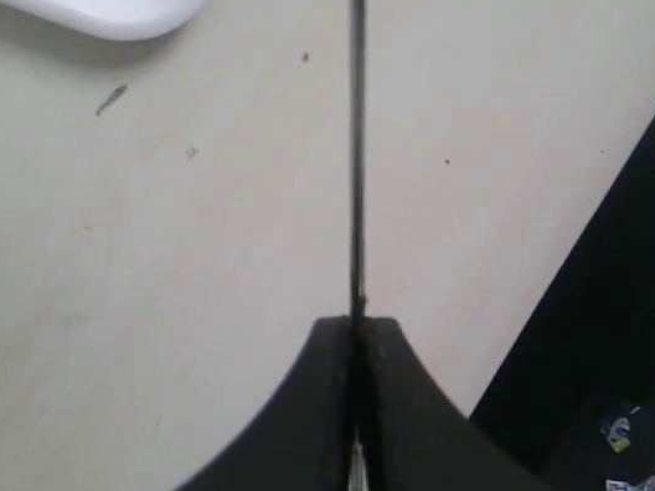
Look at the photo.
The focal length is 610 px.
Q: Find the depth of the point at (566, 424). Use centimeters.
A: 42.7
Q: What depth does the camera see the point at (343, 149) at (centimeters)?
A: 23.7
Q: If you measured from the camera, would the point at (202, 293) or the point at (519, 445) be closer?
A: point at (202, 293)
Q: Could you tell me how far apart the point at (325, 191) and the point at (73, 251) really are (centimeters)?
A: 9.3
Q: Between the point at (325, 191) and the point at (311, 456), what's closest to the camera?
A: point at (311, 456)
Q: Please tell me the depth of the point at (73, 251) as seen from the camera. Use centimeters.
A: 21.9
